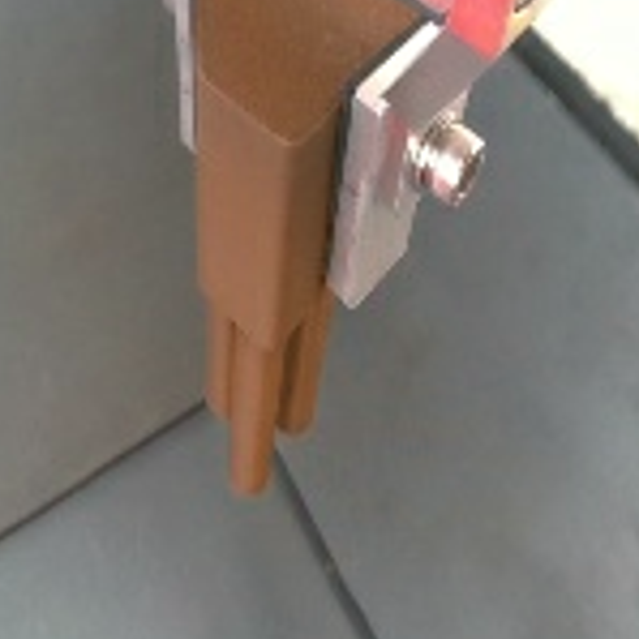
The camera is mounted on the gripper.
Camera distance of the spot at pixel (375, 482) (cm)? 35.3
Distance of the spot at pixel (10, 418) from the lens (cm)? 33.5
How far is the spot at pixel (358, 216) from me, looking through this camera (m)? 0.129
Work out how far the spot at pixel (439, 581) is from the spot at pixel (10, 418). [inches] 8.9
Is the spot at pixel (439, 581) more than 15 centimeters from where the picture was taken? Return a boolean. True
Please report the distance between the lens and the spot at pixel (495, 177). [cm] 34.0
